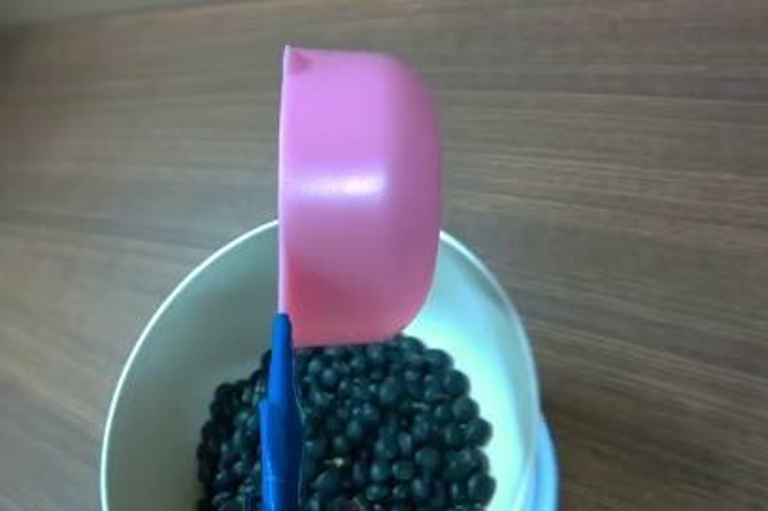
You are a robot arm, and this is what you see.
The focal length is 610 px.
closer: the white bowl or the pink scoop: the pink scoop
the pink scoop longest dimension: 70 mm
the pink scoop grasp width: 36 mm
